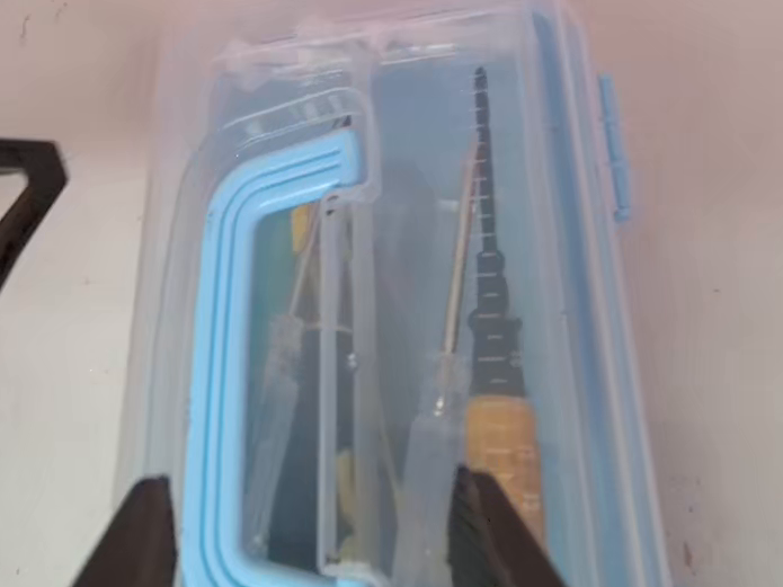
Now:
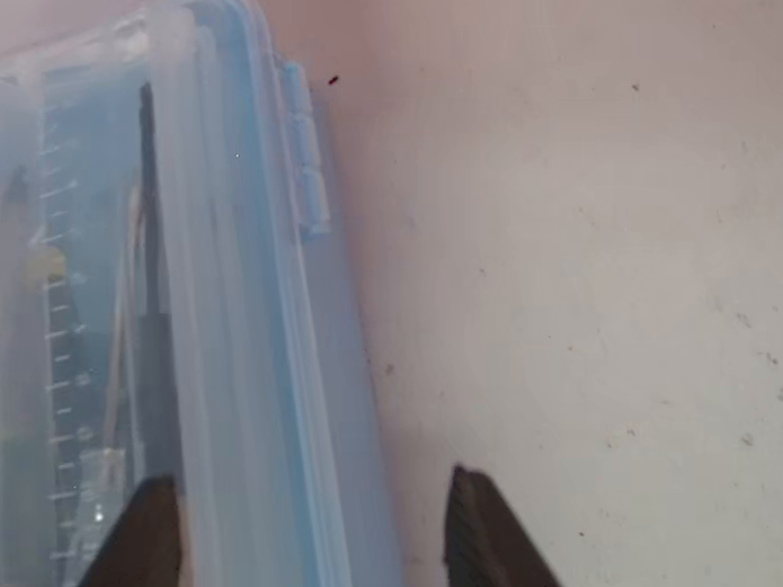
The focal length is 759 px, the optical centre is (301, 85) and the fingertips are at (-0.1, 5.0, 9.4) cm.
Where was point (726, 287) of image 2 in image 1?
out of view
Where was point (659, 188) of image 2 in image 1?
out of view
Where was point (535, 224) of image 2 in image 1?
[770, 259]
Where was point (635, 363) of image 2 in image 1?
out of view
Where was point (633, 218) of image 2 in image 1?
out of view
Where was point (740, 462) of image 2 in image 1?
out of view
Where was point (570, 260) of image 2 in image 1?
out of view
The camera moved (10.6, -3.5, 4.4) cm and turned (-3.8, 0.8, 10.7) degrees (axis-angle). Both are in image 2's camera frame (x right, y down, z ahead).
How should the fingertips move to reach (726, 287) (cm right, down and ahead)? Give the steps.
Same point in image 1: out of view, so can't triangulate
Depth ≈ 22.8 cm
Right of the camera ≈ 12.8 cm
Down from the camera ≈ 5.7 cm
From the fingertips = (right, down, depth) − fingertips = (12.8, 5.7, 22.8) − (-0.1, 5.0, 9.4) = (12.9, 0.7, 13.4) cm
Between the fingers? no
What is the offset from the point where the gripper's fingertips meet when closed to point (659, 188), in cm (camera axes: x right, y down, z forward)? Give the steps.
Same point in image 1: out of view, so can't triangulate
Depth ≈ 24.3 cm
Right of the camera ≈ 11.5 cm
Down from the camera ≈ 3.1 cm
From the fingertips = (right, down, depth) − fingertips = (11.5, 3.1, 24.3) − (-0.1, 5.0, 9.4) = (11.6, -1.9, 14.9) cm
Between the fingers? no
